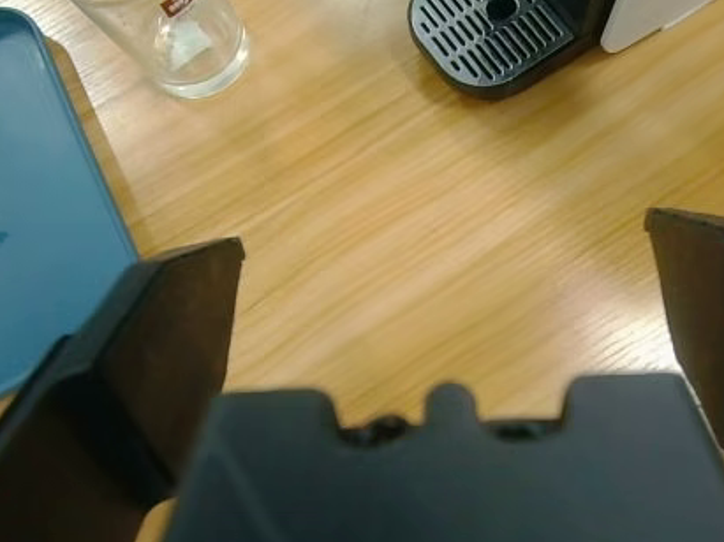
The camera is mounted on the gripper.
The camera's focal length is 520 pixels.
The distance from the camera to the spot at pixel column 104, row 284 comes out to 0.324 meters.
In this image, the spot at pixel column 317, row 372 is behind the spot at pixel column 691, row 333 by roughly 0.201 meters.
The camera sees the spot at pixel column 571, row 134 at a depth of 0.300 meters.
The spot at pixel column 81, row 298 sits 0.324 meters from the camera.
The 3D distance between the spot at pixel column 571, row 134 and the spot at pixel column 691, row 333 comes to 0.237 meters.
The estimated depth of the spot at pixel column 249, row 380 from the camera is 0.298 meters.
